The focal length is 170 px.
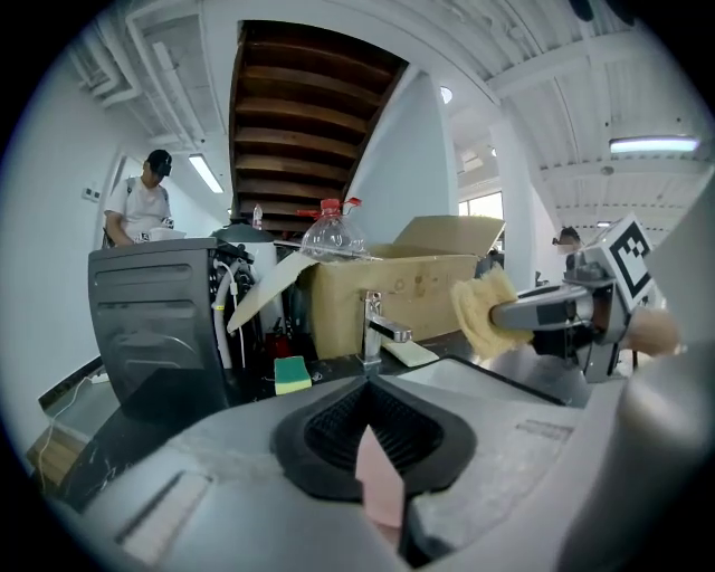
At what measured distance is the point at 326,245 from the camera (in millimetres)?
490

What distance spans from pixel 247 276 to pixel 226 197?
341.7cm

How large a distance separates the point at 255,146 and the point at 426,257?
1.857 m

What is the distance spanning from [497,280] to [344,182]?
198.9 cm

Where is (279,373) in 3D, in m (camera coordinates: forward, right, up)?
(0.269, -0.148, -0.153)

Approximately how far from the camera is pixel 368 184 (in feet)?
5.091

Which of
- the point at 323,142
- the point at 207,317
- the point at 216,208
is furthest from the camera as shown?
the point at 216,208

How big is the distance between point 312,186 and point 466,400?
2171 millimetres

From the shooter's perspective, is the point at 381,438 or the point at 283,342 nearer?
the point at 381,438

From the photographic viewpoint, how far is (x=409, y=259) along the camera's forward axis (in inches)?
16.30

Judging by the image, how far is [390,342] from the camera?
45.1 cm

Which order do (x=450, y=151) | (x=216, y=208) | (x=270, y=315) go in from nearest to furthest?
(x=450, y=151), (x=270, y=315), (x=216, y=208)

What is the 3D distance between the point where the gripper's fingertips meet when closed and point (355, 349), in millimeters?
323

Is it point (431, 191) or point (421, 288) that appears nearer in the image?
point (421, 288)

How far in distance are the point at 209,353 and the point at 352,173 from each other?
194.1 cm

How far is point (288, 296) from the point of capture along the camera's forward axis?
5.115 feet

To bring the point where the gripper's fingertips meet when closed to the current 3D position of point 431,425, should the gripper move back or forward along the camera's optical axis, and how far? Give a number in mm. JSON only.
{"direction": "back", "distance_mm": 57}

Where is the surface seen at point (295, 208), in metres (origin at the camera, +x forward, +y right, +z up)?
(1.902, -0.821, 1.010)

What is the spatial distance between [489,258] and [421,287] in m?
1.129

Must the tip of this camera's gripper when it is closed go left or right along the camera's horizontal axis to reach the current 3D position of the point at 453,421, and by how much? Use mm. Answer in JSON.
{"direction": "right", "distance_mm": 27}

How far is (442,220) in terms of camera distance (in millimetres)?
799

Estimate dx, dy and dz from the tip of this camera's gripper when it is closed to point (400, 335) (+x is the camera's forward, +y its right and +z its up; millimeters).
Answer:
(152, 55, -22)

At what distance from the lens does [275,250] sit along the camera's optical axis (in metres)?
1.177

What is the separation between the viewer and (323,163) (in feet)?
5.032

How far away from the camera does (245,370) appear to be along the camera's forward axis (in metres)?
0.297

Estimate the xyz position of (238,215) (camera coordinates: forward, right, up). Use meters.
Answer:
(1.652, -1.464, 0.887)
